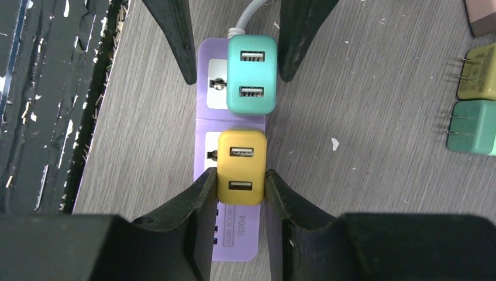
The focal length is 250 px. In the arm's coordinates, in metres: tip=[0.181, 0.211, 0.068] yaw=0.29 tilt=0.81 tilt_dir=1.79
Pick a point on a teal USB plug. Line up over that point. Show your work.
Teal USB plug: at (252, 49)
Where the gripper would land: (239, 174)
Offset right in the picture ≈ 0.005 m
Offset up in the picture ≈ 0.066 m
Picture right, in the arm's axes = (cos(yaw), sin(yaw)) = (cos(0.29), sin(0.29)) = (0.958, 0.286)
Picture up, in the arm's axes = (-sin(yaw), cos(yaw)) = (-0.286, 0.958)
Move = offset right · picture right + offset up · picture up = 0.005 · (0.958, 0.286) + 0.066 · (-0.286, 0.958) = (-0.014, 0.065) m
Goal = tip + move = (0.181, 0.211) + (-0.014, 0.065) = (0.167, 0.276) m
Length of the move = √((-0.014)² + 0.065²) = 0.066 m
Lined up before the move (within 0.02 m)? 0.066 ≥ 0.02, so no
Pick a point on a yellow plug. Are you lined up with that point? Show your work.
Yellow plug: at (241, 150)
Where the gripper would land: (239, 174)
Offset right in the picture ≈ 0.000 m
Offset up in the picture ≈ 0.016 m
Picture right, in the arm's axes = (cos(yaw), sin(yaw)) = (cos(0.29), sin(0.29)) = (0.958, 0.286)
Picture up, in the arm's axes = (-sin(yaw), cos(yaw)) = (-0.286, 0.958)
Move = offset right · picture right + offset up · picture up = 0.000 · (0.958, 0.286) + 0.016 · (-0.286, 0.958) = (-0.005, 0.015) m
Goal = tip + move = (0.181, 0.211) + (-0.005, 0.015) = (0.176, 0.226) m
Length of the move = √((-0.005)² + 0.015²) = 0.016 m
Lined up (within 0.02 m)? 0.016 < 0.02, so yes
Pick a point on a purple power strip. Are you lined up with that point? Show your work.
Purple power strip: at (238, 218)
Where the gripper would land: (239, 174)
Offset right in the picture ≈ 0.001 m
Offset up in the picture ≈ -0.036 m
Picture right, in the arm's axes = (cos(yaw), sin(yaw)) = (cos(0.29), sin(0.29)) = (0.958, 0.286)
Picture up, in the arm's axes = (-sin(yaw), cos(yaw)) = (-0.286, 0.958)
Move = offset right · picture right + offset up · picture up = 0.001 · (0.958, 0.286) + (-0.036) · (-0.286, 0.958) = (0.011, -0.034) m
Goal = tip + move = (0.181, 0.211) + (0.011, -0.034) = (0.192, 0.177) m
Length of the move = √(0.011² + (-0.034)²) = 0.036 m
Lined up (within 0.02 m)? 0.036 ≥ 0.02, so no
